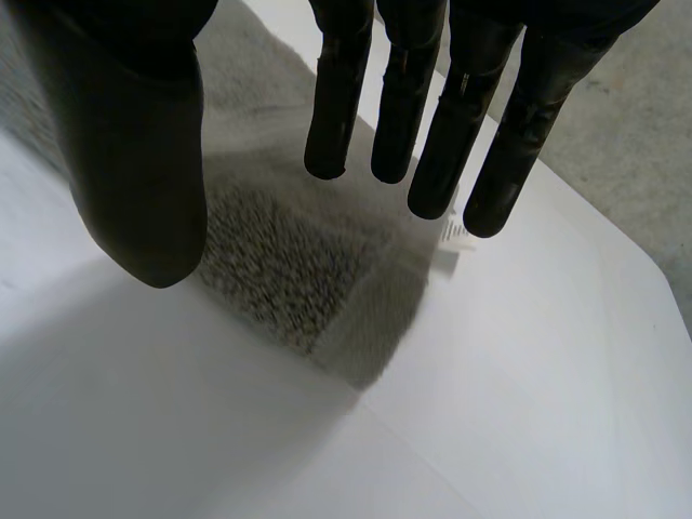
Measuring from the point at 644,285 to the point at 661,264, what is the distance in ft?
0.48

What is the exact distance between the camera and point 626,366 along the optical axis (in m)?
0.31

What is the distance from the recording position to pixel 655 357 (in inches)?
13.73

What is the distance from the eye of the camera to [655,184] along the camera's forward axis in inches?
21.17

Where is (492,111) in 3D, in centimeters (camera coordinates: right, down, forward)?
(20.7, -19.8, 58.4)

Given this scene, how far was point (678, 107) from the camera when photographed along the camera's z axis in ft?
1.63

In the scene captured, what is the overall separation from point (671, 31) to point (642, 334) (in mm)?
355

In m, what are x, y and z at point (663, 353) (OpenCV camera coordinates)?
(0.278, 0.084, 0.365)

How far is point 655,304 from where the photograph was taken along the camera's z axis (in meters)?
0.45

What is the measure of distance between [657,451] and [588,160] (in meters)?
0.41

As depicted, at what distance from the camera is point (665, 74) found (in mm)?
491

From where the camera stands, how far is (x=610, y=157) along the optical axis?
0.55 metres

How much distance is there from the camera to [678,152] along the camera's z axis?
51.5 cm

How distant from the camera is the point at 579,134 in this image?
1.814ft

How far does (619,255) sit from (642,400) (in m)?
0.25

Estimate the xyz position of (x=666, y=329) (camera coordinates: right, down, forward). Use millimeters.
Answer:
(317, 72, 412)

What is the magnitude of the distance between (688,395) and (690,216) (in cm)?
30.6

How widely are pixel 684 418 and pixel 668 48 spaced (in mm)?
415
